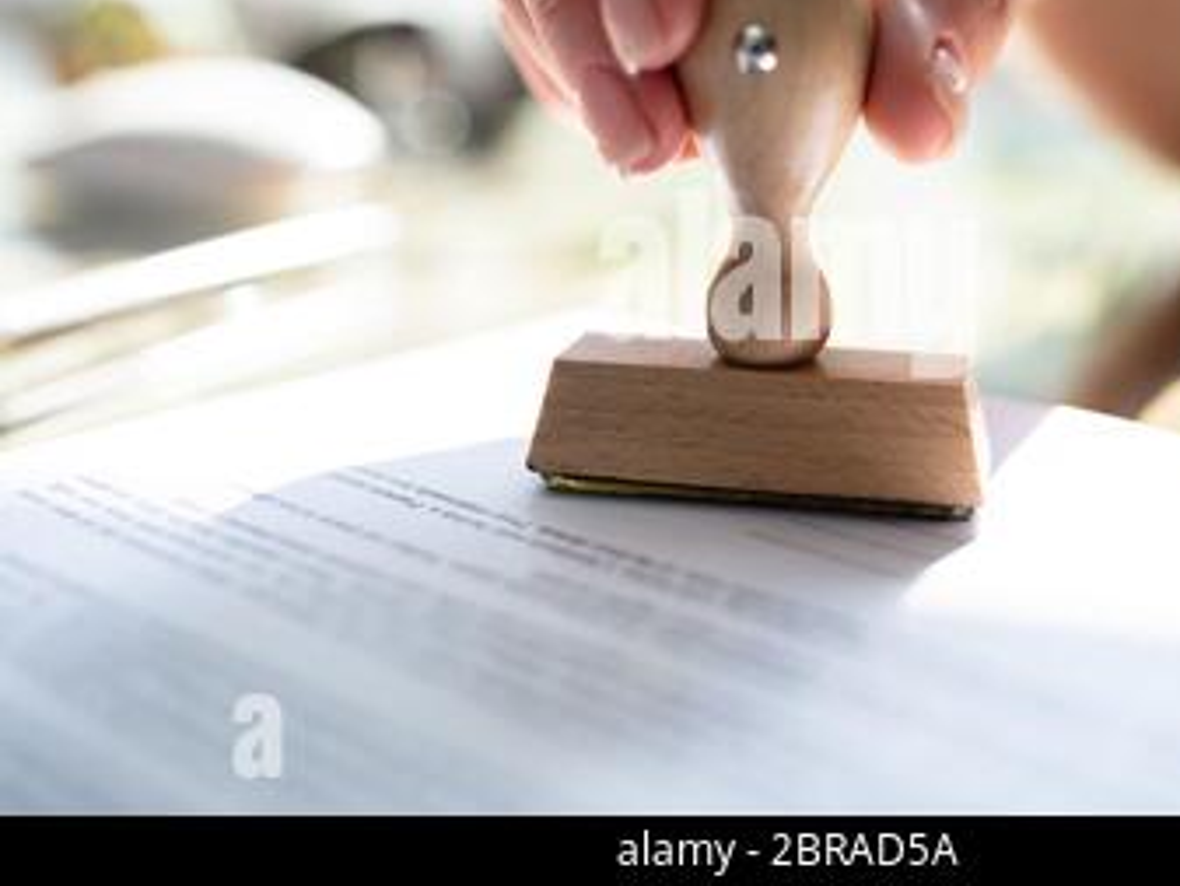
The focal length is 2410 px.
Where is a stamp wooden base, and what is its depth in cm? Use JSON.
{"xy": [761, 428], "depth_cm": 35.0}
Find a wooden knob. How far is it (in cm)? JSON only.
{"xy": [775, 127], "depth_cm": 33.9}
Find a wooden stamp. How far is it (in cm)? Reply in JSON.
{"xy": [768, 292], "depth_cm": 35.2}
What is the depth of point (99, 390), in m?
0.426
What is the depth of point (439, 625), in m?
0.312
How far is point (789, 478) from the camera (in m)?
0.348
